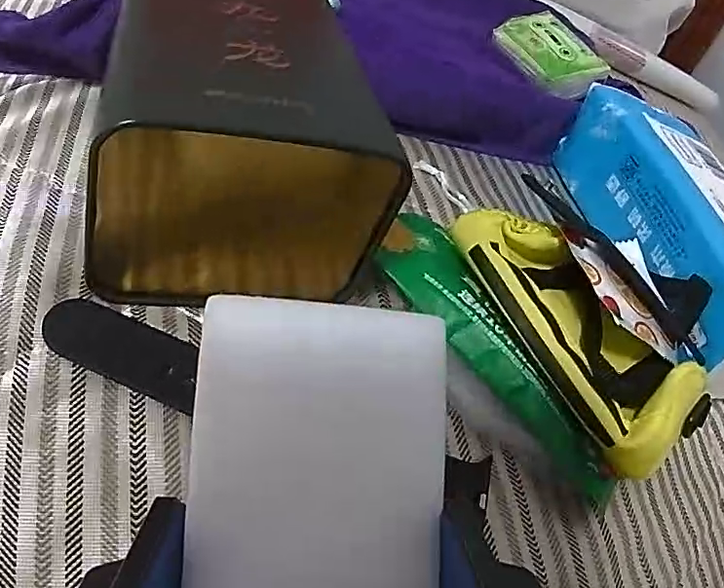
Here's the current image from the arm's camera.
Q1. Which is farther away in this picture, the surface at 596,310 or the dark tin at 242,154?
A1. the surface at 596,310

Q2. Which object has the greater depth, the surface at 681,385 or the surface at 166,182?
A2. the surface at 681,385

Q3. Which is farther away in this picture, the surface at 558,272 or the surface at 275,438?
A3. the surface at 558,272

